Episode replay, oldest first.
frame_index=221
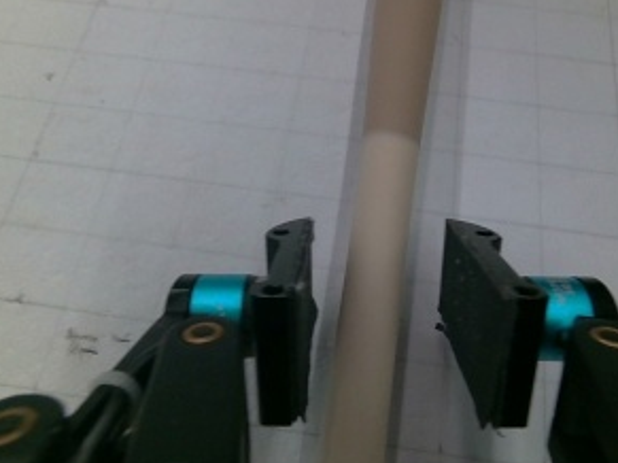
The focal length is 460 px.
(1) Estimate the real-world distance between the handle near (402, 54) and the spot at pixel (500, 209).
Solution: 0.050 m
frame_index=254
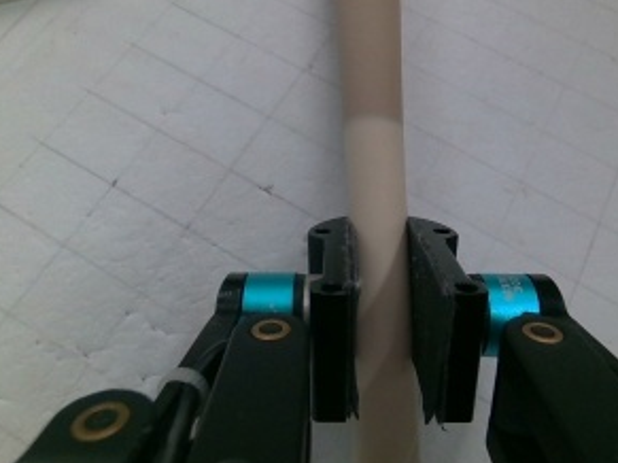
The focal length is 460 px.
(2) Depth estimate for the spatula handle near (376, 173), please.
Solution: 0.094 m
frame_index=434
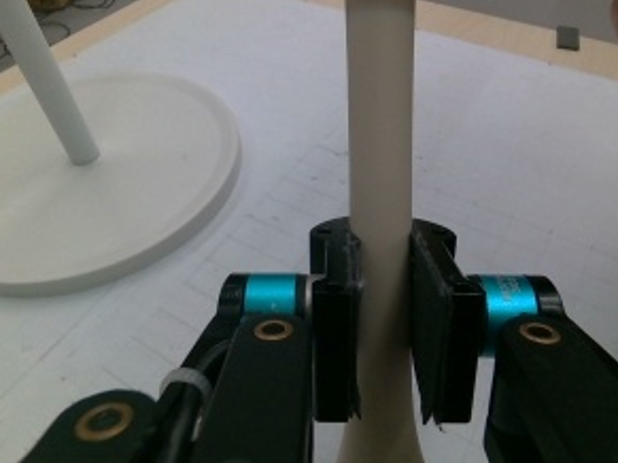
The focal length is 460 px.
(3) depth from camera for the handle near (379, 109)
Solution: 0.091 m
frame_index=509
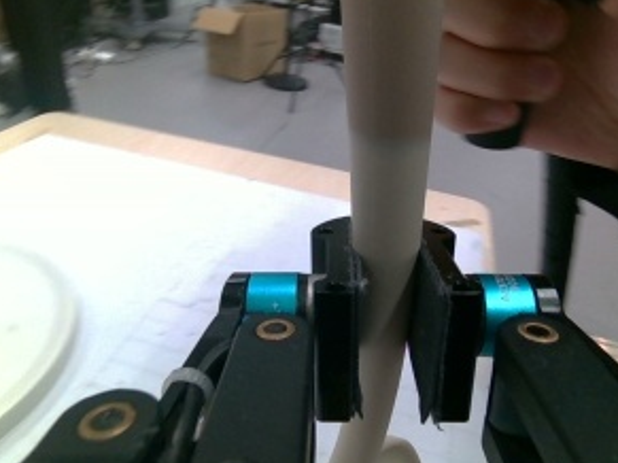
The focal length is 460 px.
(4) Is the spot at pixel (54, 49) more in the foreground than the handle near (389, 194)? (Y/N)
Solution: N
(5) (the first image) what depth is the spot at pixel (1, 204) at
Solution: 0.130 m
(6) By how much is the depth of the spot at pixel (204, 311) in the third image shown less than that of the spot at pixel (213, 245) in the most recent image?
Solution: 0.152 m
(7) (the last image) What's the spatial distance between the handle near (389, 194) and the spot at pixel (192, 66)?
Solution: 3.142 m
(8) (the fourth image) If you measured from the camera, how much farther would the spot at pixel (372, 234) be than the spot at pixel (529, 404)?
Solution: 0.026 m
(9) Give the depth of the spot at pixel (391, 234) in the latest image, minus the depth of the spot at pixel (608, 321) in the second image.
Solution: -0.032 m
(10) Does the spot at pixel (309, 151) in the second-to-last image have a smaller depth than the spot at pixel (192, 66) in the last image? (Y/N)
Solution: Y
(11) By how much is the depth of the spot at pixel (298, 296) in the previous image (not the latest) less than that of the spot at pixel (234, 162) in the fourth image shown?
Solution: 0.488 m
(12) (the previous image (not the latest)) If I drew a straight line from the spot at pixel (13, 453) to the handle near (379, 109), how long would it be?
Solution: 0.224 m
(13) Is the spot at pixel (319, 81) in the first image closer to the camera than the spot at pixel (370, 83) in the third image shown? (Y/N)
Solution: N
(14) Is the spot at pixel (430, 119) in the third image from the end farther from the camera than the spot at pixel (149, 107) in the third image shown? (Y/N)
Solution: N
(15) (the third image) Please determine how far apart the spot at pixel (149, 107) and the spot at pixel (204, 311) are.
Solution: 0.183 m
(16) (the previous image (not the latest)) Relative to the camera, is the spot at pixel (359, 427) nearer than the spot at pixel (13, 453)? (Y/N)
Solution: Y
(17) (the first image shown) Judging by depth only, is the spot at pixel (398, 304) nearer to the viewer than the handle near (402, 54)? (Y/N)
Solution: Y
